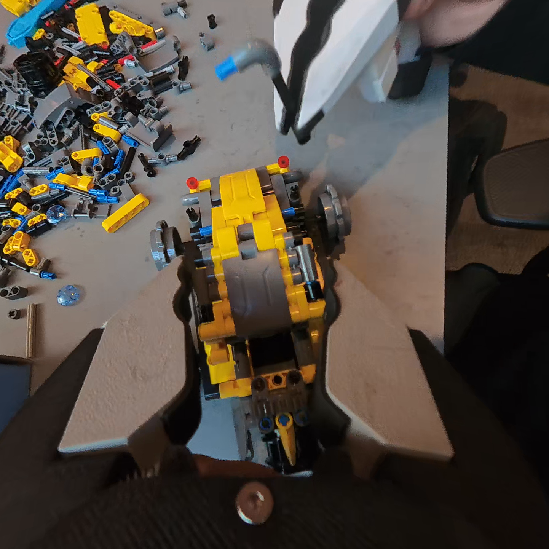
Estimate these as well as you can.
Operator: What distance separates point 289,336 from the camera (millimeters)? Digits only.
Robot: 151
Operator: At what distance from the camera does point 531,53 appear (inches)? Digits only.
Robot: 10.0
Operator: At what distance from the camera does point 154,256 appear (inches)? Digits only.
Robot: 7.6
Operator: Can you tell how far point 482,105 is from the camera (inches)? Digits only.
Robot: 22.0
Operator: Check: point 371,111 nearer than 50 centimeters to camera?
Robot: yes
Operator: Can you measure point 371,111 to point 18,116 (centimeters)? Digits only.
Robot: 30.5
